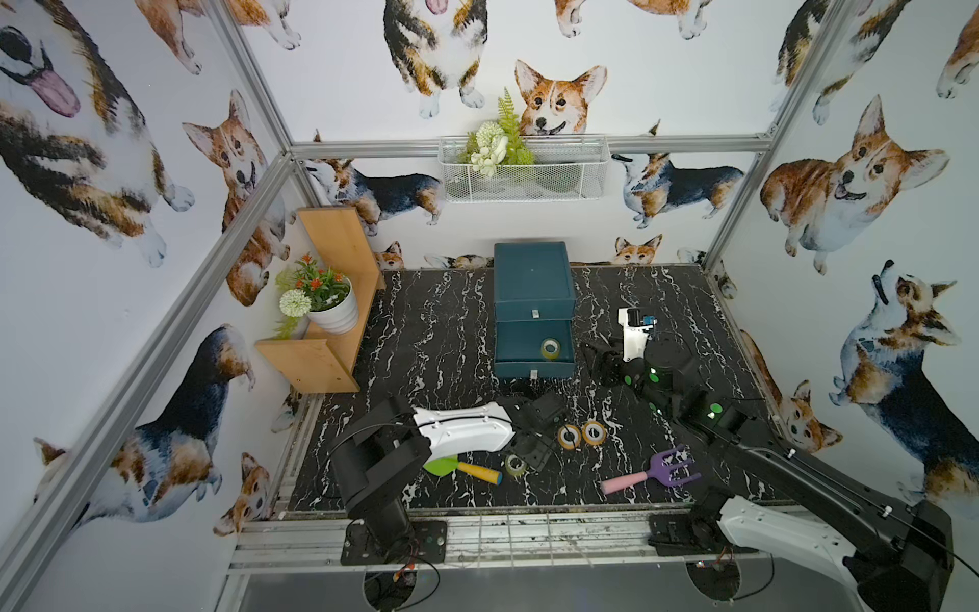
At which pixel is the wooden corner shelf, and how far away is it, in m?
(318, 361), 0.834 m
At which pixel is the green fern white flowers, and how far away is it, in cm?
(493, 144), 80.7 cm
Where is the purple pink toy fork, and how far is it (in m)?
(662, 471), 0.839 m
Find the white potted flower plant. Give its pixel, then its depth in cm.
(307, 291), 88.6 cm
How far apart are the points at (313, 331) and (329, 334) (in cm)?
4.3
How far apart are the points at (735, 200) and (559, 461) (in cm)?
86.6
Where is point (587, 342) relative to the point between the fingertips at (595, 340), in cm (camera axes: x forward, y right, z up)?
-3.9, -2.4, 0.0
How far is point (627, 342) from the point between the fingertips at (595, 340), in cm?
10.5
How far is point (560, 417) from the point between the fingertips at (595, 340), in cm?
16.4
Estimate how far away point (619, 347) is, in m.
0.66
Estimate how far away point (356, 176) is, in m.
1.01
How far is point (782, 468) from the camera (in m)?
0.48
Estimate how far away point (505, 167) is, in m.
0.85
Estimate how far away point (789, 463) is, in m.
0.48
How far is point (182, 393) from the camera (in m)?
0.63
